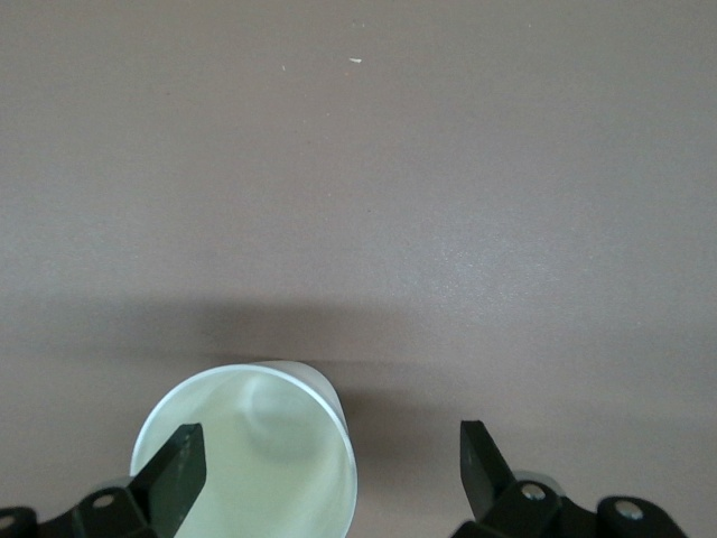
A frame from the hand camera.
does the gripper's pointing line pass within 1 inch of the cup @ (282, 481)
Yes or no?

No

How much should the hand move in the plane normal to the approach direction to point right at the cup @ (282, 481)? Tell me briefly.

Move 26 millimetres to the left and 46 millimetres down.

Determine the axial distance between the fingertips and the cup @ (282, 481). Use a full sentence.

The fingertips would draw even with the cup @ (282, 481) after a forward move of 38 millimetres.

